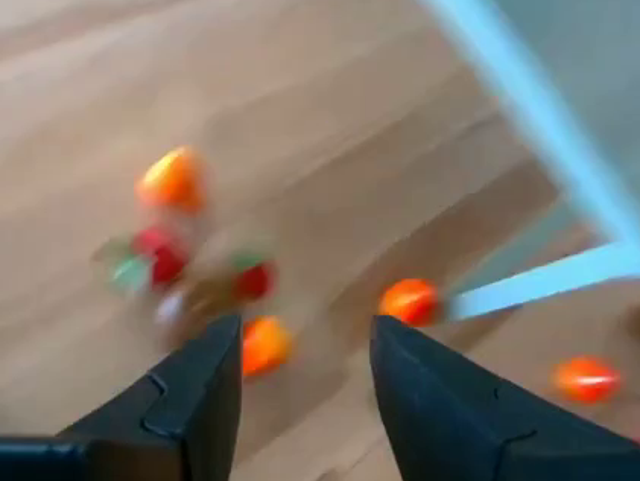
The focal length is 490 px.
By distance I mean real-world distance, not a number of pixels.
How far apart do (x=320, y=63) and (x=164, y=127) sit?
5.14 inches

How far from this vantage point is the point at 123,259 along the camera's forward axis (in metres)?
0.266

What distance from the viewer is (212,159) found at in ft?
1.034

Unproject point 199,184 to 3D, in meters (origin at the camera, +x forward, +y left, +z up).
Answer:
(0.307, 0.077, 0.035)

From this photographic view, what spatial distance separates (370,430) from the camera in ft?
0.995

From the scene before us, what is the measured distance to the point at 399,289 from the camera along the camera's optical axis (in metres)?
0.317

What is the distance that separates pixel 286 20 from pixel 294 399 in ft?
0.890

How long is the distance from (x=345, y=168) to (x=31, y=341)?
0.228m

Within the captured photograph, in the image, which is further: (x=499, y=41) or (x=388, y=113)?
(x=388, y=113)

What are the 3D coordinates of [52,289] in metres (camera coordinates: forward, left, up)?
(0.256, 0.148, -0.027)

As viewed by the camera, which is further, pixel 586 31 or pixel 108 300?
pixel 108 300

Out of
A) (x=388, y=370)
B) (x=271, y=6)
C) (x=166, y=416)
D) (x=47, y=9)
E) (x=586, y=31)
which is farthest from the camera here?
(x=271, y=6)

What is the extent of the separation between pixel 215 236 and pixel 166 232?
0.030 meters

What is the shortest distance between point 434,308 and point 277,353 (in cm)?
10.9

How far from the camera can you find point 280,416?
0.285m

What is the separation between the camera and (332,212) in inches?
13.29

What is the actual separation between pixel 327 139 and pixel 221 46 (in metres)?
0.099

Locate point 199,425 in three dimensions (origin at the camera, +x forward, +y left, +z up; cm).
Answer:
(6.2, 1.6, -2.4)

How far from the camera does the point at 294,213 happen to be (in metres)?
0.327

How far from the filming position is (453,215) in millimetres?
375

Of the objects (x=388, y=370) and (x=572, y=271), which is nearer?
(x=388, y=370)

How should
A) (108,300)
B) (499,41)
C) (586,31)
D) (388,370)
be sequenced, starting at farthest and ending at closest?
(108,300) > (586,31) > (499,41) > (388,370)

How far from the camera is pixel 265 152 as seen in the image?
331 mm
